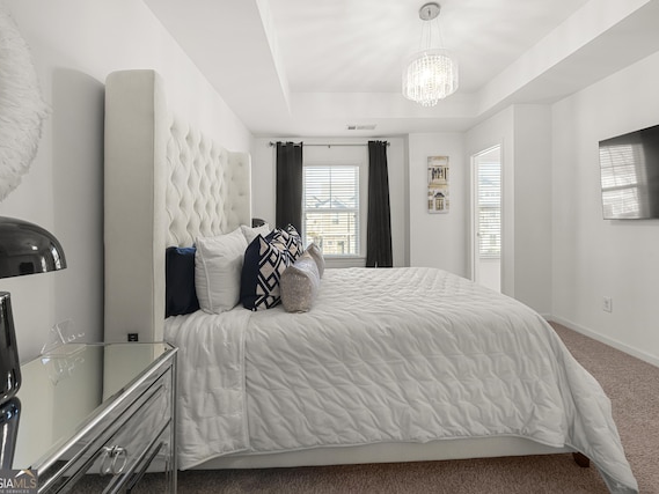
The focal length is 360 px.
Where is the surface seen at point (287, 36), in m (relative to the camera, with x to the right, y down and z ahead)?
(-0.35, -1.77, 3.06)

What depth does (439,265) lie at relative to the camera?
16.7 ft

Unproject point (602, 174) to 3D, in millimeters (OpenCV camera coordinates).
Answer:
(2449, -652, 3220)

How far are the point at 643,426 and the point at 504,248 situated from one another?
8.30ft

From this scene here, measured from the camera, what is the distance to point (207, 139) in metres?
2.64

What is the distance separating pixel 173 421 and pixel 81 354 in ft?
1.24

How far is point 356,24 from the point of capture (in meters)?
2.92

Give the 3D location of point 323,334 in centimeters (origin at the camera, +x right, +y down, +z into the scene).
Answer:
(-2, 38, 157)

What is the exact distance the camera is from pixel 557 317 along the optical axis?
155 inches

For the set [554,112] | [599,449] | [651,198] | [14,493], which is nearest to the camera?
[14,493]

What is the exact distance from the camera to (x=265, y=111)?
4047 mm

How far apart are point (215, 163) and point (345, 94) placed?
2185 millimetres

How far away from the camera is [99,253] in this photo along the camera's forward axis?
1.60 metres

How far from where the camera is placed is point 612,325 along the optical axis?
10.6ft

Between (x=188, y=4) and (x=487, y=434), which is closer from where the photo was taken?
(x=487, y=434)

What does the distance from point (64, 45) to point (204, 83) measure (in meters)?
1.72

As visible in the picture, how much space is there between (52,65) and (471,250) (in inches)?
185

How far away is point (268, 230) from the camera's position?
126 inches

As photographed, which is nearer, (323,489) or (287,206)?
(323,489)

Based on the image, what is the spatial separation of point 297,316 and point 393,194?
12.7 feet

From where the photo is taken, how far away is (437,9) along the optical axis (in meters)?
2.67

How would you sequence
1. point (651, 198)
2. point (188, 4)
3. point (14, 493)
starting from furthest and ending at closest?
point (651, 198)
point (188, 4)
point (14, 493)

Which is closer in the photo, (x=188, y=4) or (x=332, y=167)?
(x=188, y=4)
